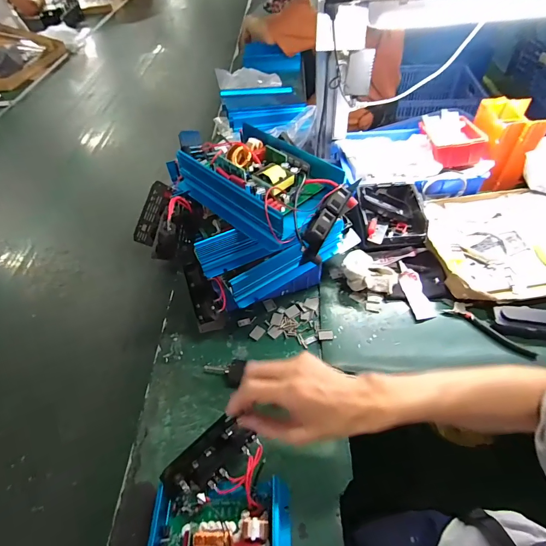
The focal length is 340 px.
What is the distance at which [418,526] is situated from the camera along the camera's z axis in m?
0.491

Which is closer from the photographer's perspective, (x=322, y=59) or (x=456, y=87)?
(x=322, y=59)

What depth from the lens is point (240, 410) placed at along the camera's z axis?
34.2cm

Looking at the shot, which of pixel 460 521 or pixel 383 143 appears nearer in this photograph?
pixel 460 521

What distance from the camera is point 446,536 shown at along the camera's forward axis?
0.475 metres

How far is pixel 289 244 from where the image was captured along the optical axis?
1.534 ft

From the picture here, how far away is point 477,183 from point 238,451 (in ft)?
2.208

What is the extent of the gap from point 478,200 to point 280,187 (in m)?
0.488

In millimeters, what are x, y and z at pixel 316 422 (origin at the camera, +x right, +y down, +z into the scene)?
(42, 144, 332)

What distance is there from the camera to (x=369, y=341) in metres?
0.568

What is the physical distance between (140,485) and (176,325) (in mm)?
247

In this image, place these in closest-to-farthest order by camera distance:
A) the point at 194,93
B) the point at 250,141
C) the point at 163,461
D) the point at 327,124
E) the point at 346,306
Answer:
the point at 163,461, the point at 250,141, the point at 346,306, the point at 327,124, the point at 194,93

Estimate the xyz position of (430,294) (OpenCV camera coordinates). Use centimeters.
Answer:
(28.4, 3.8, 61.5)

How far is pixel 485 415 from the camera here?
1.174 ft

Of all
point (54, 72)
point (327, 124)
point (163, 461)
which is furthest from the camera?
point (54, 72)

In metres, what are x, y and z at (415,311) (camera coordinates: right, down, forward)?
(0.249, 0.068, 0.600)

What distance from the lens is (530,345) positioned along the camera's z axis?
1.743 ft

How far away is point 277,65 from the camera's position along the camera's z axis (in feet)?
4.173

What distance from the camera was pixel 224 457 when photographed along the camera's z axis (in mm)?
447

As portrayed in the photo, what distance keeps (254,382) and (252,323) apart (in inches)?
10.98

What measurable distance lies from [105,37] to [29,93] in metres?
1.140

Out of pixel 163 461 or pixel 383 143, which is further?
pixel 383 143

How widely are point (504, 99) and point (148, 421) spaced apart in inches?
35.42
